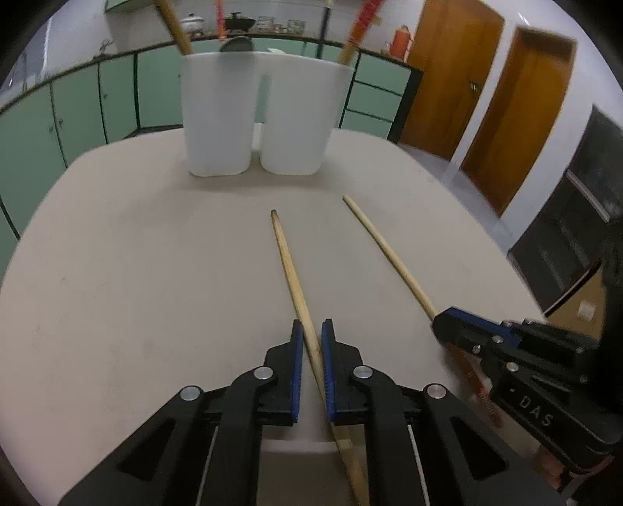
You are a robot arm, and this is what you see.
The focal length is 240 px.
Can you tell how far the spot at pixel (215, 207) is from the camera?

Approximately 18.2 centimetres

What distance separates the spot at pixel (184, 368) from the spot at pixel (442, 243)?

Approximately 23.6 centimetres

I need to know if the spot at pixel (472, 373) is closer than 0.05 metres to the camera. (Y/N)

N

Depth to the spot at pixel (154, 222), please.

Approximately 15.9 centimetres

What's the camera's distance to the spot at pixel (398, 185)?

Approximately 27.0 centimetres

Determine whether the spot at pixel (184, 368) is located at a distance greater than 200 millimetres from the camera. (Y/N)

N

